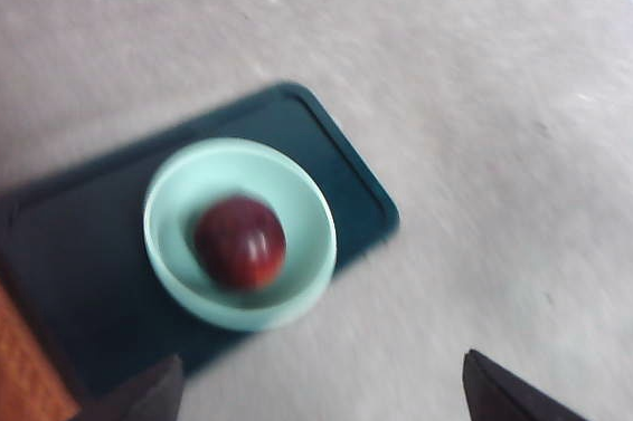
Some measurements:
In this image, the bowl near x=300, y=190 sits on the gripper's left.
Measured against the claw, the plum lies left.
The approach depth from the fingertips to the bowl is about 24.5 centimeters.
